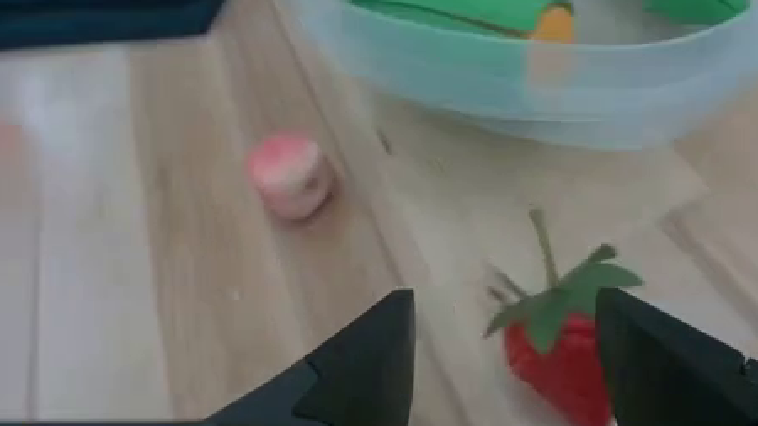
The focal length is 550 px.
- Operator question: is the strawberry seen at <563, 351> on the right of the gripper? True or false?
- True.
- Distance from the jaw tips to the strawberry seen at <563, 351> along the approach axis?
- 0.9 cm along the approach axis.
